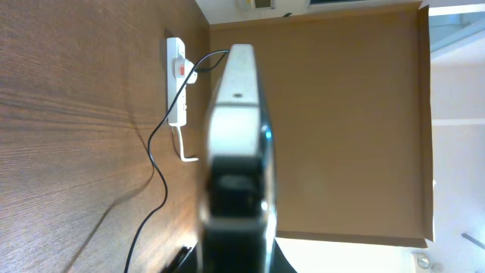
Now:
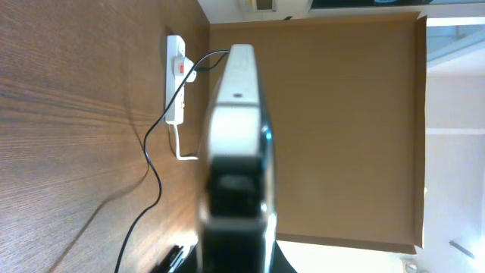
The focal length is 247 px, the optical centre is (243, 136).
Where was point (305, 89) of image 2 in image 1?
[308, 86]
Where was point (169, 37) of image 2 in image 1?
[168, 40]
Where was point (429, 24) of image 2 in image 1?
[431, 14]
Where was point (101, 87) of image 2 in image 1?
[102, 92]
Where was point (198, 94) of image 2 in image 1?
[200, 95]
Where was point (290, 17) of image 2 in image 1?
[289, 14]
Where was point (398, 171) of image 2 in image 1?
[406, 164]
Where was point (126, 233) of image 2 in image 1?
[133, 236]
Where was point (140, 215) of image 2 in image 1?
[147, 218]
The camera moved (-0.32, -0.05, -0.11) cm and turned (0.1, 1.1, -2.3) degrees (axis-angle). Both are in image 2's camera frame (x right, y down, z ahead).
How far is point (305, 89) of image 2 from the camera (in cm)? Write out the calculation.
Same point in image 1: (308, 86)
Lens distortion: small
With the camera's turn undone = (308, 86) rotated by (-0.1, -1.1, 2.3) degrees = (305, 89)
Disparity in x = 305 − 305 = 0 px, too small to triangulate
Depth by eye ≈ 90.2 cm
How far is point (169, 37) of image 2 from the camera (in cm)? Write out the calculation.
Same point in image 1: (168, 40)
Lens distortion: small
With the camera's turn undone = (168, 40) rotated by (-0.1, -1.1, 2.3) degrees = (167, 37)
Disparity in x = 167 − 169 = -2 px, too small to triangulate
Depth by eye ≈ 56.7 cm
